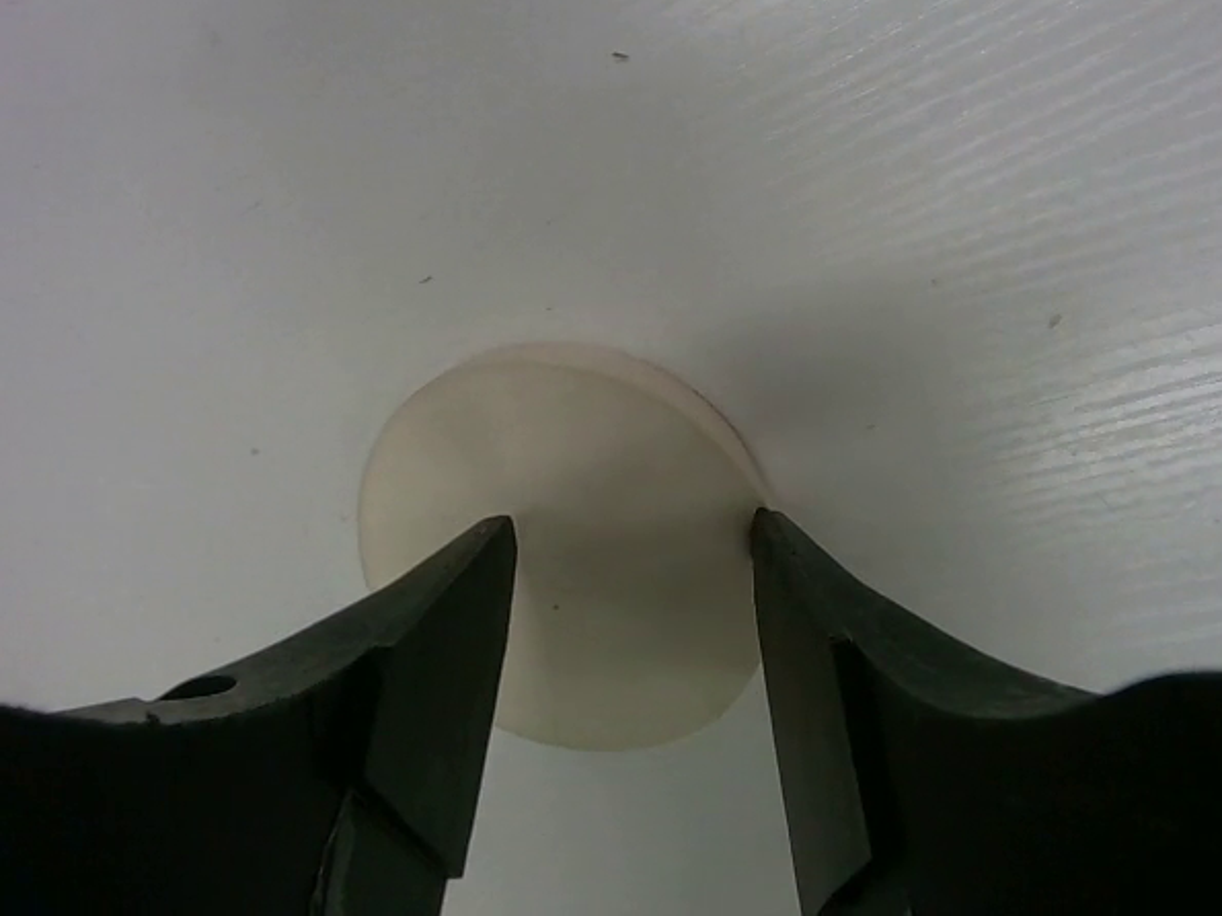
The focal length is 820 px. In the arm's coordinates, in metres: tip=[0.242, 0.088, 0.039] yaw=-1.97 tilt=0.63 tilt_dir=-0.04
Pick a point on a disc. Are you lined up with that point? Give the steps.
Disc: at (586, 526)
Where the gripper would land if it went straight down: (651, 507)
Offset right in the picture ≈ -0.014 m
Offset up in the picture ≈ -0.005 m
Picture right, in the arm's axes = (cos(yaw), sin(yaw)) = (cos(-1.97), sin(-1.97)) = (-0.389, -0.921)
Picture up, in the arm's axes = (-sin(yaw), cos(yaw)) = (0.921, -0.389)
Move = offset right × picture right + offset up × picture up = -0.014 × (-0.389, -0.921) + (-0.005) × (0.921, -0.389) = (0.001, 0.015) m
Goal = tip + move = (0.242, 0.088) + (0.001, 0.015) = (0.243, 0.103) m
Length of the move = √(0.001² + 0.015²) = 0.015 m
Lined up (within 0.02 m)? 0.015 < 0.02, so yes
